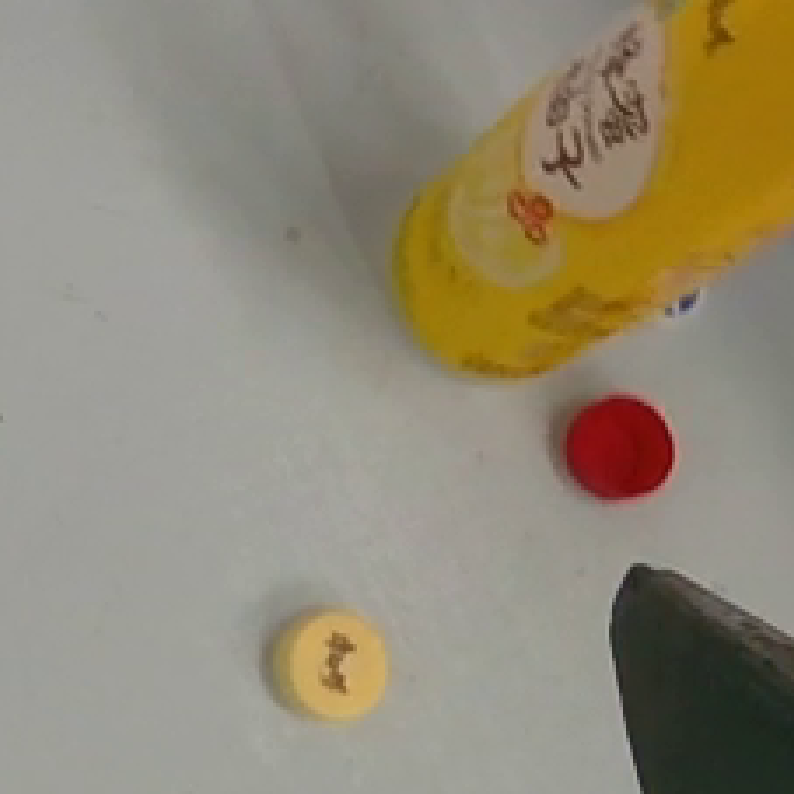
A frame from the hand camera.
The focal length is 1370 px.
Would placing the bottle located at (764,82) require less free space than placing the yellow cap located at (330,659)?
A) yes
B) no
B) no
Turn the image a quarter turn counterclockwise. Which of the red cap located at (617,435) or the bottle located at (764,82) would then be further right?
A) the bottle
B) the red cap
B) the red cap
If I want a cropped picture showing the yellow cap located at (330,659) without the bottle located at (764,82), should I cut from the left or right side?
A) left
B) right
B) right
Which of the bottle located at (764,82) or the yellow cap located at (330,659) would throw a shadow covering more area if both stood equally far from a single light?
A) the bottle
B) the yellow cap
A) the bottle
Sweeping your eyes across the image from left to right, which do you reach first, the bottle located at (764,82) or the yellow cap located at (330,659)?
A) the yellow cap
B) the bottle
A) the yellow cap
